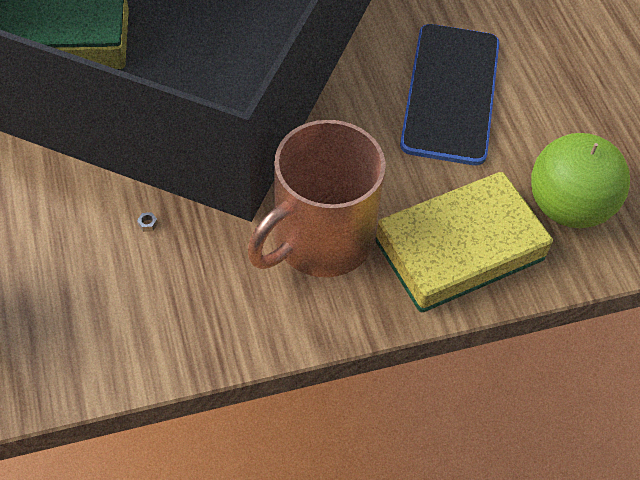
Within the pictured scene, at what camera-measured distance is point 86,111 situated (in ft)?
2.29

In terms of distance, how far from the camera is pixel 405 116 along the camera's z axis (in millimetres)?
786

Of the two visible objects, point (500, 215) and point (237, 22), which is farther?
point (237, 22)

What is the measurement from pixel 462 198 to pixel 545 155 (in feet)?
0.23

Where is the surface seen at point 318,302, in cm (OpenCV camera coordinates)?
(-0.1, 4.5, 69.6)

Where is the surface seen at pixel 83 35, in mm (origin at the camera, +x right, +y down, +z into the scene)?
(-193, -167, 781)

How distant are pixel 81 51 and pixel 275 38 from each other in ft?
0.54

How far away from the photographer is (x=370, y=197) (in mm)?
642

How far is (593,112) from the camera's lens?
807 mm

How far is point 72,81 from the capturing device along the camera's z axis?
674 mm

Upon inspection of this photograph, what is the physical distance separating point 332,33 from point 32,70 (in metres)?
0.24

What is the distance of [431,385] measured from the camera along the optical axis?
5.567 feet

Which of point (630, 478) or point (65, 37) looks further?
point (630, 478)

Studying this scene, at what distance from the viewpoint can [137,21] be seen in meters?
0.84

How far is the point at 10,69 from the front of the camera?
692 mm

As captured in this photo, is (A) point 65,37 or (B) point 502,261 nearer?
(B) point 502,261

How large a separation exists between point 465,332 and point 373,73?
254 mm
